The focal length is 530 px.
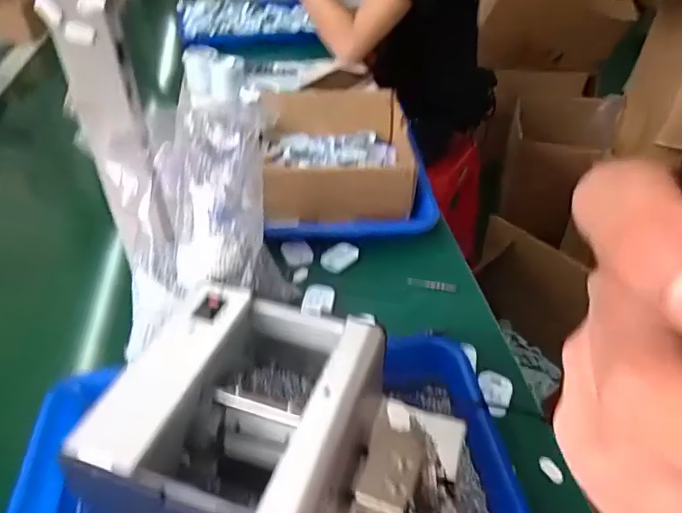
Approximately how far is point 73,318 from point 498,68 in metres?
1.552

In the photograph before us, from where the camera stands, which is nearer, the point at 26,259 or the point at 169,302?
the point at 169,302

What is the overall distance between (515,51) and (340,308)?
1563 millimetres

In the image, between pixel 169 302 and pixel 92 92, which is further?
pixel 169 302

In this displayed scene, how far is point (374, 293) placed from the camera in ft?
1.757

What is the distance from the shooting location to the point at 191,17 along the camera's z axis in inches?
42.72

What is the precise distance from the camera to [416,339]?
17.81 inches

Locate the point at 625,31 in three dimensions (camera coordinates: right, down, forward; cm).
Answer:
(90.3, -71.5, 168.0)

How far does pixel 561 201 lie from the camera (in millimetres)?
1660

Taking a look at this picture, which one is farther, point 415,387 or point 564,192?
point 564,192

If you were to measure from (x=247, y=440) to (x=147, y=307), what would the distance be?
0.200 m

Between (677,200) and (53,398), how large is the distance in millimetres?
419

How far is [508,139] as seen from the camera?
1574 millimetres

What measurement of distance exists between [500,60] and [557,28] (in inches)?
7.60

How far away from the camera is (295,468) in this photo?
0.237m

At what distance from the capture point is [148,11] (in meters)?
2.099

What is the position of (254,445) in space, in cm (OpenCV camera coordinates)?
(-4.6, 9.9, 27.8)

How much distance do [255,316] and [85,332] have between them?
2.332 feet

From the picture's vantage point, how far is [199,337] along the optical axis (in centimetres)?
29.2

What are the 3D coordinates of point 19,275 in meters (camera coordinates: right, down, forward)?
(-0.512, 0.031, 0.843)

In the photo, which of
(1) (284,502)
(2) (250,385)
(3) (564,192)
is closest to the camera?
(1) (284,502)

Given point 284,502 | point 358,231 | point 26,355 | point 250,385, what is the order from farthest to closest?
1. point 26,355
2. point 358,231
3. point 250,385
4. point 284,502

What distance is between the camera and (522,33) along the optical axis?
5.635ft
